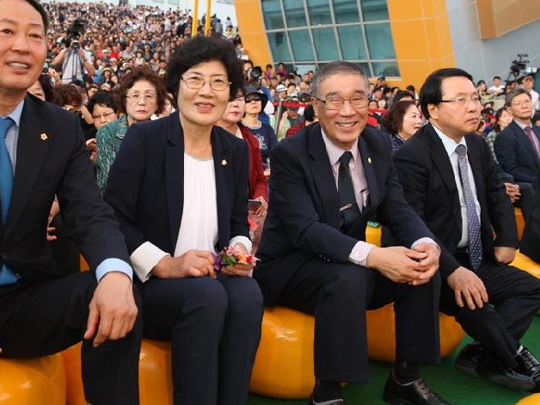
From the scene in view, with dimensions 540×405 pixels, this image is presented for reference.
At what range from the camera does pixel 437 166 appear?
3.67 m

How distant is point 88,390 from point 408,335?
1584 mm

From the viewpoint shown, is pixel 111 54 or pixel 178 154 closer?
pixel 178 154

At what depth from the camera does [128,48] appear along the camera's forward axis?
26016 mm

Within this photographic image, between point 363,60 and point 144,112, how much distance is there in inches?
706

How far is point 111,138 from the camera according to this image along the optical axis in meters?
4.64

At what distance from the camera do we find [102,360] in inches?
87.1

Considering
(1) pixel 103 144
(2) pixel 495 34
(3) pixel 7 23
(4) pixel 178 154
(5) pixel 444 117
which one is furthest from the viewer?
(2) pixel 495 34

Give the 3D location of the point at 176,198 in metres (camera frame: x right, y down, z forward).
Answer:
(-0.43, -0.02, 2.86)

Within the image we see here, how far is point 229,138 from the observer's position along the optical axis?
3.09 m

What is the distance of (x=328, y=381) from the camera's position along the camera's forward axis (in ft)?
9.43

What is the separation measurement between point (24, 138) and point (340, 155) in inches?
63.6

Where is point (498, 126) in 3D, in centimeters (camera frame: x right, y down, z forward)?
(345, -118, 1013)

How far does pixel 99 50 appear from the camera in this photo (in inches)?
853

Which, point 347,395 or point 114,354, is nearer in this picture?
point 114,354

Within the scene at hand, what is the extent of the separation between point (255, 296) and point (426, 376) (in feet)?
4.89

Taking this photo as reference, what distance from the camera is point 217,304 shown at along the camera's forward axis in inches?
97.4

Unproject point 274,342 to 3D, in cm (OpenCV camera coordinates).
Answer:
(1, 66, 310)

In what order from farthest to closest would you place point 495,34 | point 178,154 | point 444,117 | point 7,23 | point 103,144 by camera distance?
point 495,34, point 103,144, point 444,117, point 178,154, point 7,23

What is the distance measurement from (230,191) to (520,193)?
13.4 feet

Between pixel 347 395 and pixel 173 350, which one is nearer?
pixel 173 350

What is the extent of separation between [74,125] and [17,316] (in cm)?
79

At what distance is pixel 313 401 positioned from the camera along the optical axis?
2956 mm
